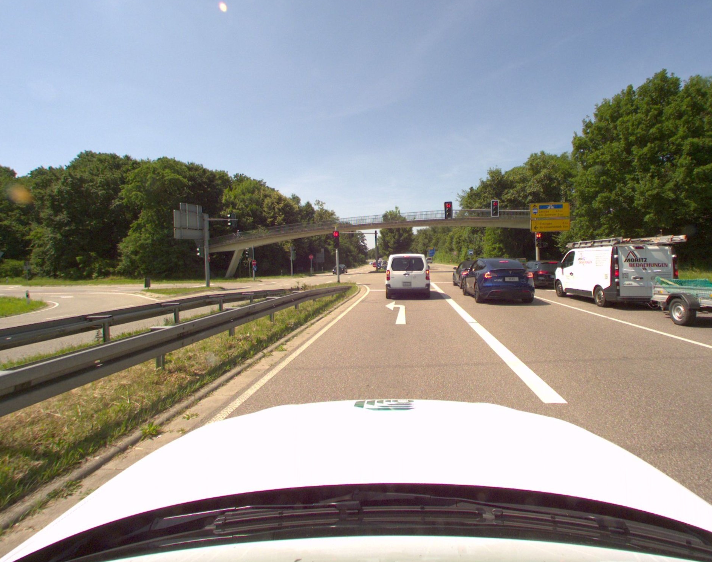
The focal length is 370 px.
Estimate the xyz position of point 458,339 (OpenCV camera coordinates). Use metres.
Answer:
(1.98, 1.10, 6.95)

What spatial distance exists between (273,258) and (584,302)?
56557 millimetres

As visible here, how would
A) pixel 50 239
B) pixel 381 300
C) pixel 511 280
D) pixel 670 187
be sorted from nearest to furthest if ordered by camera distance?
pixel 511 280 → pixel 381 300 → pixel 670 187 → pixel 50 239

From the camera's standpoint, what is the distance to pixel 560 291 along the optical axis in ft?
46.5

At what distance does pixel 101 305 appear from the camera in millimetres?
20835

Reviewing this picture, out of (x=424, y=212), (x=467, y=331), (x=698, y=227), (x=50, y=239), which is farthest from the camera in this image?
(x=50, y=239)

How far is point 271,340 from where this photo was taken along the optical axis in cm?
707

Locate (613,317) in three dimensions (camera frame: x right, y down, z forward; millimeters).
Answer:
(6535, 922, 8919)

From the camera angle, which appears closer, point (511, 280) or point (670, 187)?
point (511, 280)

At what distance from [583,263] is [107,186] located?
7175 centimetres

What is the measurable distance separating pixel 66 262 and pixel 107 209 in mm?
10560

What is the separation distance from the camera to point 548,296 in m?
14.3

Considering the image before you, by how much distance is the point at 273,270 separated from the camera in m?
63.0

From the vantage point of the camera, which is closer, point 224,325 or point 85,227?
point 224,325

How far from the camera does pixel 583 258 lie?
478 inches

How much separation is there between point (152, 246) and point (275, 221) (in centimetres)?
2008

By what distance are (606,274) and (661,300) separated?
209cm

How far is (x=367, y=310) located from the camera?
11290mm

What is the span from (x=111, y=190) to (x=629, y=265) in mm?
73459

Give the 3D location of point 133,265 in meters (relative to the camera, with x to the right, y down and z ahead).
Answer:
(-32.65, -2.39, 56.42)

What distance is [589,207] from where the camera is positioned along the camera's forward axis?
99.4 feet

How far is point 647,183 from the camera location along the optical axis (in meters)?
22.8

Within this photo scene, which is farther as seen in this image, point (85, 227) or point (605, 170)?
point (85, 227)
